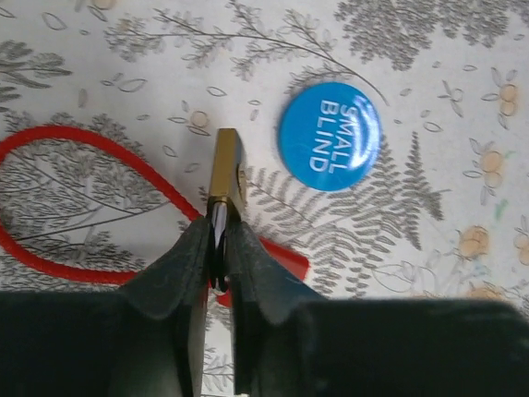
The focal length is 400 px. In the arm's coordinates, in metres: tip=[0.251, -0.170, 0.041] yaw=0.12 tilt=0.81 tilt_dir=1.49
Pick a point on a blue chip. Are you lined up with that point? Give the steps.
Blue chip: pixel (330, 126)
Where the gripper would land, going straight down: (222, 229)
Gap right in the picture ≈ 0.056 m
Gap up in the picture ≈ 0.041 m
Picture right, in the arm's axes = (cos(yaw), sin(yaw)) = (cos(0.12), sin(0.12)) = (0.993, 0.120)
Picture up, in the arm's axes = (-sin(yaw), cos(yaw)) = (-0.120, 0.993)
Move = gap right · picture right + gap up · picture up = 0.056 · (0.993, 0.120) + 0.041 · (-0.120, 0.993) = (0.051, 0.047) m
New position = tip + move = (0.251, -0.170) + (0.051, 0.047) = (0.302, -0.123) m
Length of the move = √(0.051² + 0.047²) = 0.069 m
Lined up (within 0.02 m)? 0.069 ≥ 0.02, so no
